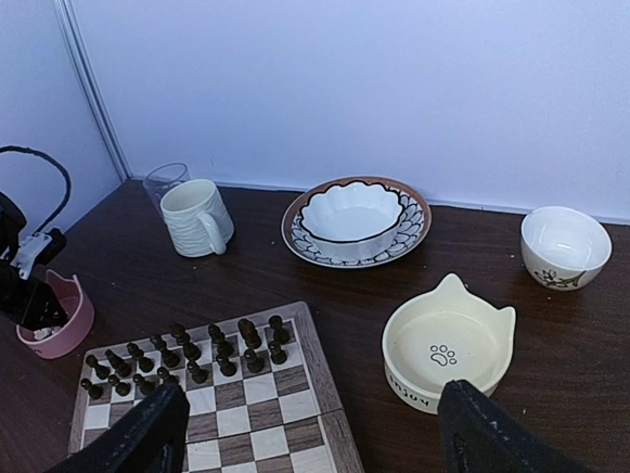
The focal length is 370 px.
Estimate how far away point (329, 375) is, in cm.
32.2
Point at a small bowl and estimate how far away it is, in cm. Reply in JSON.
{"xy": [566, 245], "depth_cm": 38.7}
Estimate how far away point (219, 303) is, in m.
0.460
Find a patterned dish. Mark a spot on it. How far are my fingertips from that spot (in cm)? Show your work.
Where the fingertips would meet: pixel (314, 406), depth ≈ 9.2 cm
Patterned dish: pixel (414, 222), depth ≈ 47.4 cm
Forward = object depth − fingertip depth = 47.4 − 9.2 = 38.2 cm
Right of the fingertips ≈ 14.0 cm
Down from the fingertips ≈ -3.7 cm
Straight-line distance = √(forward² + right² + down²) = √(38.2² + 14.0² + (-3.7)²) = 40.9 cm
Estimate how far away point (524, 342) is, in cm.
32.9
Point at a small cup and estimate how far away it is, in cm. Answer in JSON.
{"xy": [195, 213], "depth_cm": 50.3}
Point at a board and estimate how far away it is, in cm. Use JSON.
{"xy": [274, 419], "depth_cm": 29.2}
